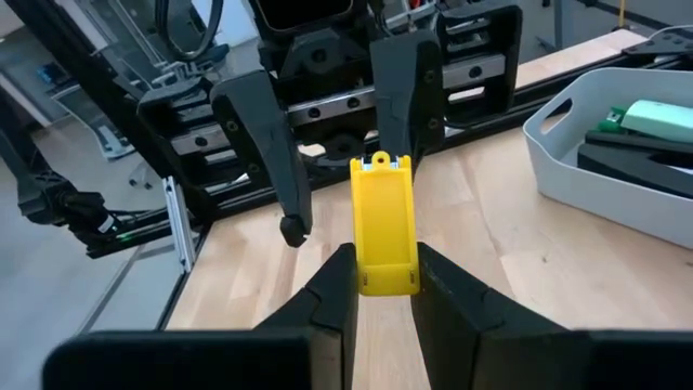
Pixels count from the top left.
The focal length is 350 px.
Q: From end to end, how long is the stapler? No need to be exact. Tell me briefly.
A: It's 39 millimetres long.
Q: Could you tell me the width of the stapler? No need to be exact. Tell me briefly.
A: Around 16 millimetres across.
